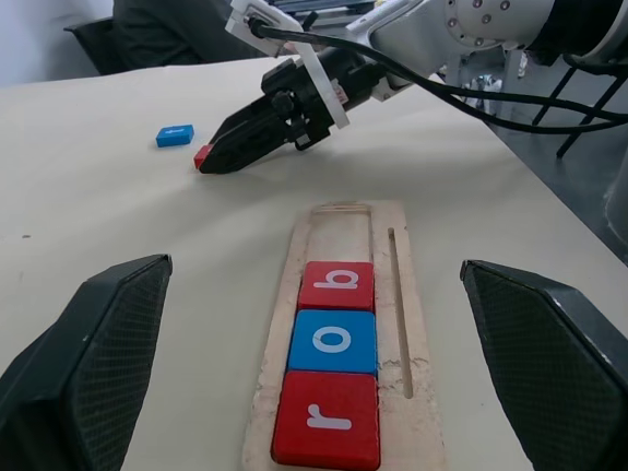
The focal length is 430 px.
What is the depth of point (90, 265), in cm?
23.0
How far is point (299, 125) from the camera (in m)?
0.294
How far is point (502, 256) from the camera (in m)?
0.199
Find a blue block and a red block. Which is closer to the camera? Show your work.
Blue block: pixel (333, 340), depth ≈ 15.1 cm
Red block: pixel (328, 411), depth ≈ 12.8 cm
Compare the depths: 12.8 < 15.1
Closer: red block
